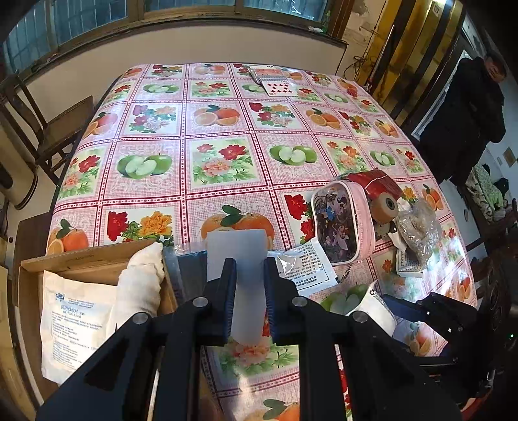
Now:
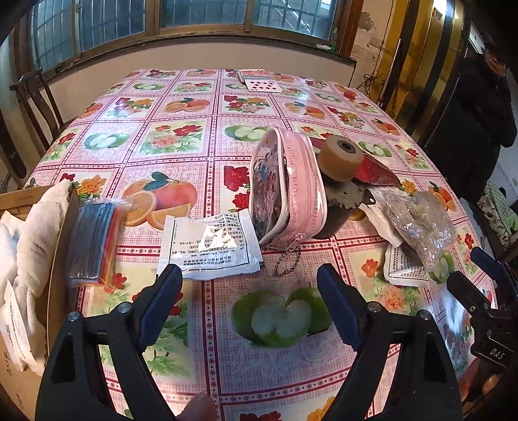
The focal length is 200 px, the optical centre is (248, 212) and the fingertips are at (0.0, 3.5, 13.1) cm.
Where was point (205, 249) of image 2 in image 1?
[296, 274]
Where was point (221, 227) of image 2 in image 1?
[306, 257]
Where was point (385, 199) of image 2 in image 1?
[398, 217]
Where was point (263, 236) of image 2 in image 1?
[336, 261]
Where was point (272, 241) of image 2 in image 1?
[342, 264]
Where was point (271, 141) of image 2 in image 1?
[337, 190]
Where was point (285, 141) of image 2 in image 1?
[354, 198]
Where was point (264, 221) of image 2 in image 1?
[335, 251]
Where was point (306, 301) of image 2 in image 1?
[356, 294]
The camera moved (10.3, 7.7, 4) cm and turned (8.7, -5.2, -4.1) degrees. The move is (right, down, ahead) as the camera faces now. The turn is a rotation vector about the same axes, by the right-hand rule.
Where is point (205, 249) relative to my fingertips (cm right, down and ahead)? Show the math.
Same point in image 1: (296, 274)
Lens distortion: small
With the camera's turn undone = (296, 274) rotated by (-8.7, 5.2, 4.1) degrees = (313, 316)
Parallax in x = 313 - 205 = 108 px
Pixels from centre = 313 - 248 = 65 px
Depth = (focal length · move right - pixels from centre · move ahead) / parallax = (200 · 10.3 - 65 · 4) / 108 = (2060 - 260) / 108 = 1800 / 108 = 16.7 cm
Right of the camera ≈ -3.7 cm
Down from the camera ≈ 3.2 cm
Offset = (right, down, depth) - fingertips = (-3.7, 3.2, 16.7) - (0.0, 3.5, 13.1) = (-3.7, -0.3, 3.6) cm
Between the fingers? no
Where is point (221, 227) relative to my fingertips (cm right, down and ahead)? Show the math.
Same point in image 1: (306, 257)
Lens distortion: small
With the camera's turn undone = (306, 257) rotated by (-8.7, 5.2, 4.1) degrees = (325, 297)
Parallax in x = 325 - 221 = 104 px
Pixels from centre = 325 - 248 = 77 px
Depth = (focal length · move right - pixels from centre · move ahead) / parallax = (200 · 10.3 - 77 · 4) / 104 = (2060 - 308) / 104 = 1752 / 104 = 16.8 cm
Right of the camera = (x - centre x) · depth / focal length = (221 - 248) · 16.8 / 200 = -2.3 cm
Down from the camera = (y - centre y) · depth / focal length = (227 - 212) · 16.8 / 200 = 1.3 cm
Offset = (right, down, depth) - fingertips = (-2.3, 1.3, 16.8) - (0.0, 3.5, 13.1) = (-2.3, -2.2, 3.7) cm
Between the fingers? no
